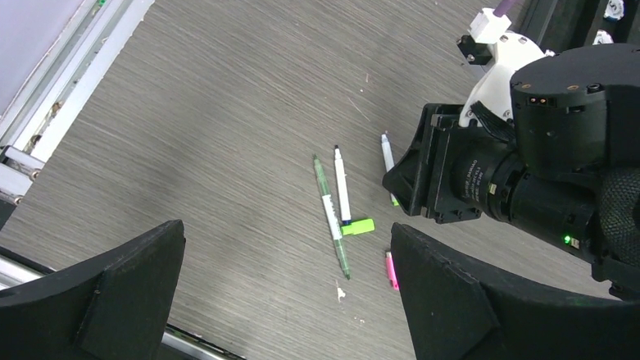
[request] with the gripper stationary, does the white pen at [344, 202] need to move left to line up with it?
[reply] yes
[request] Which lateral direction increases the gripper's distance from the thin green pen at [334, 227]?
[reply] left
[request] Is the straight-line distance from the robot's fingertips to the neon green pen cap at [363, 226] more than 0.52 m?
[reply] no
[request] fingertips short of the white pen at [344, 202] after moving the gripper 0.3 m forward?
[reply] no
